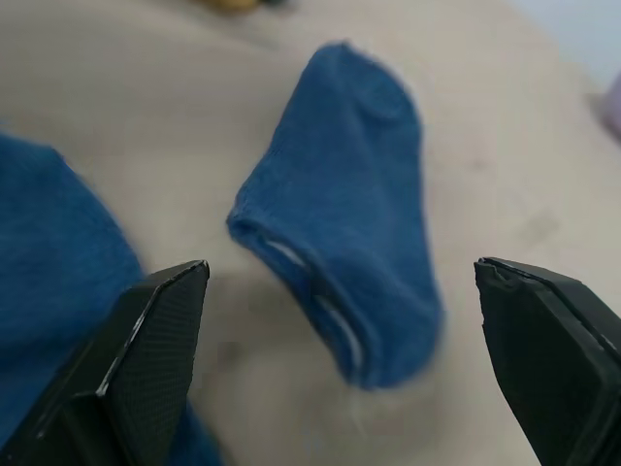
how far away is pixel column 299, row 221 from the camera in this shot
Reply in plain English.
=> The camera is 137 mm from pixel column 299, row 221.
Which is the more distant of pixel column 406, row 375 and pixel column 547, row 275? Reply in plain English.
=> Pixel column 406, row 375, it's more distant.
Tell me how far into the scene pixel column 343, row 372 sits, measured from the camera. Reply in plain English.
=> It's about 118 mm away.
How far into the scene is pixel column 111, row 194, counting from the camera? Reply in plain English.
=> 117 mm from the camera.
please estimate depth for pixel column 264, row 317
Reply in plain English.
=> Close to 117 mm.
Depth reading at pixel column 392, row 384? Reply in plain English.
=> I'd estimate 119 mm.
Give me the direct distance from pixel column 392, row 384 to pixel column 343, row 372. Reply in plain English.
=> Best guess: 16 mm.
